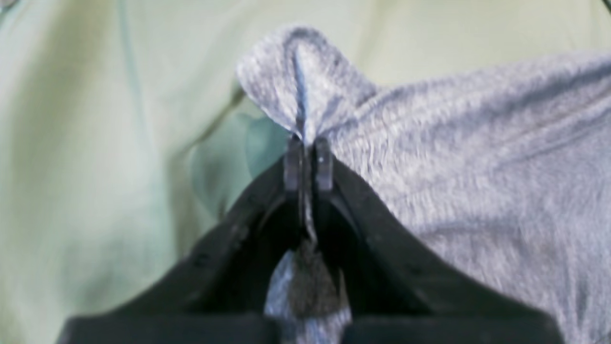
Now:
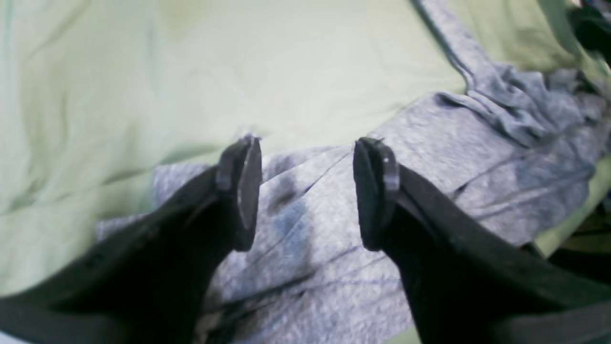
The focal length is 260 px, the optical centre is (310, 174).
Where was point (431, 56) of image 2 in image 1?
out of view
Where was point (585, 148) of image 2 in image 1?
out of view
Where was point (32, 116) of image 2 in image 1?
[183, 243]
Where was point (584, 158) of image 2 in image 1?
out of view
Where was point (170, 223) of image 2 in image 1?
on the gripper
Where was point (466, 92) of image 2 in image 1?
out of view
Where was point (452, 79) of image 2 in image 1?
out of view
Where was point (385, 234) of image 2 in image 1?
on the gripper
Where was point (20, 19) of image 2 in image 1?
[172, 113]
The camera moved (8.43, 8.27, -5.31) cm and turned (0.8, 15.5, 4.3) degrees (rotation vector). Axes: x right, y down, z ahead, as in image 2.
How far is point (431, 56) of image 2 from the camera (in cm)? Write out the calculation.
In image 1: out of view, so can't triangulate
Depth ≈ 30.6 cm
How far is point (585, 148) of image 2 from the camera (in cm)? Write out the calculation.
In image 1: out of view, so can't triangulate
Depth ≈ 32.3 cm
